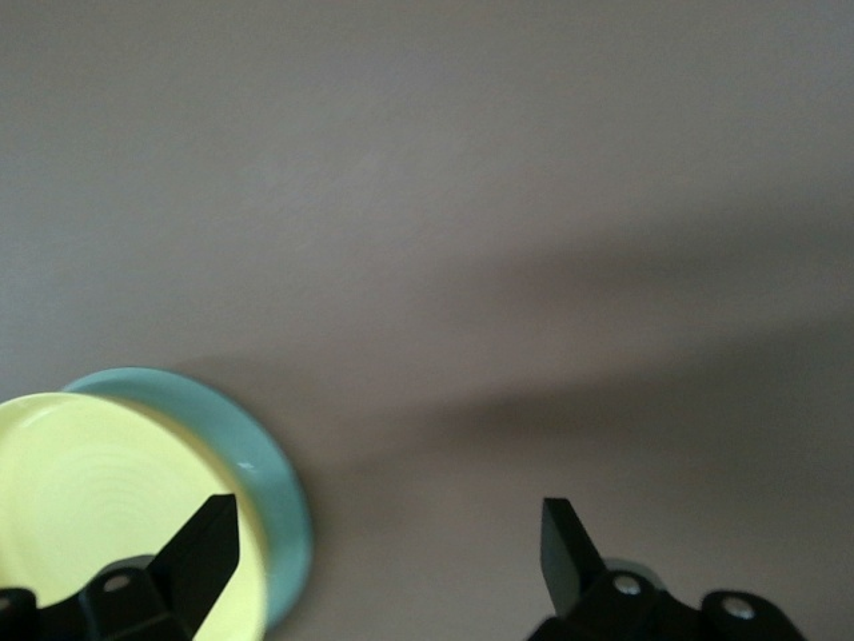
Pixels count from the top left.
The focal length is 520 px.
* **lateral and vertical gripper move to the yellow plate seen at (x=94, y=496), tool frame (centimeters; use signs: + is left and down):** [+16.3, +4.2]
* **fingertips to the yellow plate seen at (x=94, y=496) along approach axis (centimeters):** 9.9
